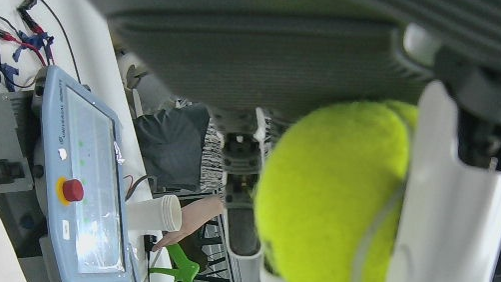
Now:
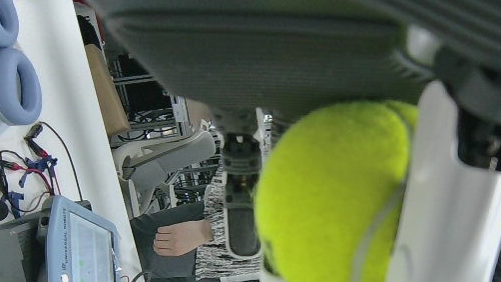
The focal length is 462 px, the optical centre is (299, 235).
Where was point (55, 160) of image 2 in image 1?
[51, 38]
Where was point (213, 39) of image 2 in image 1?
on the gripper
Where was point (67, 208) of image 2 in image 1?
[64, 81]
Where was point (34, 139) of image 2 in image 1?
[28, 11]
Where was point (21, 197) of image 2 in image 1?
[16, 72]
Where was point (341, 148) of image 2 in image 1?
moved
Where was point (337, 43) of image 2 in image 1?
on the gripper
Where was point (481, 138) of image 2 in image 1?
on the gripper
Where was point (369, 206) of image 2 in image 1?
moved
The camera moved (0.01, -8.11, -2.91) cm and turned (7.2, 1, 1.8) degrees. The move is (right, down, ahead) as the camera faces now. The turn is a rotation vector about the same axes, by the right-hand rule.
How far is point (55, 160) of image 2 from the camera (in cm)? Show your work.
In image 1: (51, 38)
Lens distortion: small
Without the rotation = (51, 38) rotated by (-7.2, -1, -1.8) degrees = (46, 110)
Shift in y = 110 − 160 = -50 px
Pixels from centre = 110 − 235 = -125 px
Depth = (focal length × move down − pixels from centre × move ahead) / shift = (462 × (-8.11) − (-125) × (-2.91)) / (-50) = (-3746.82 − 363.75) / (-50) = -4110.57 / (-50) = 82.2 cm
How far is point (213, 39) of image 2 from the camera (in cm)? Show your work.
In image 1: it moves with the camera, so can't triangulate
Depth by eye ≈ 8.0 cm
